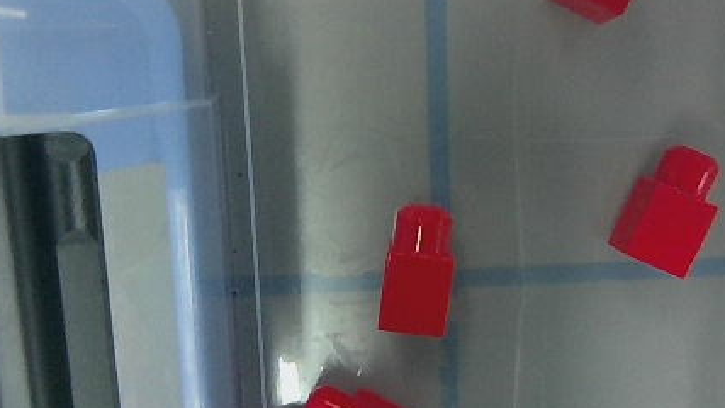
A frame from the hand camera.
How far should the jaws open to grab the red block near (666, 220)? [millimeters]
38 millimeters.
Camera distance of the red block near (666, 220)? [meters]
0.353 meters.
